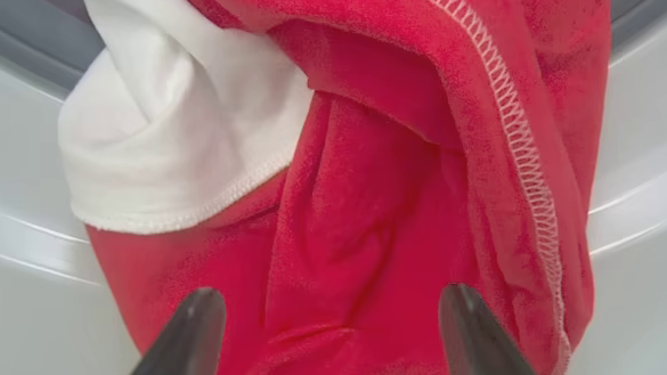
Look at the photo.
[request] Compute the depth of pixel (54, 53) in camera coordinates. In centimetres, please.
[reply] 21.5
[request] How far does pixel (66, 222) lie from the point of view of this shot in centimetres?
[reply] 23.4
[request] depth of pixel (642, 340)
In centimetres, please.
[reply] 28.1
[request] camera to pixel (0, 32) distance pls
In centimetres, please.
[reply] 20.7
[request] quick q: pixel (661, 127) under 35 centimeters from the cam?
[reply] yes
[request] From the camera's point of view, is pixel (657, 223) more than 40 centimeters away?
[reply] no
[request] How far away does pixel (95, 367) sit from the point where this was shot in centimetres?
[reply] 28.3
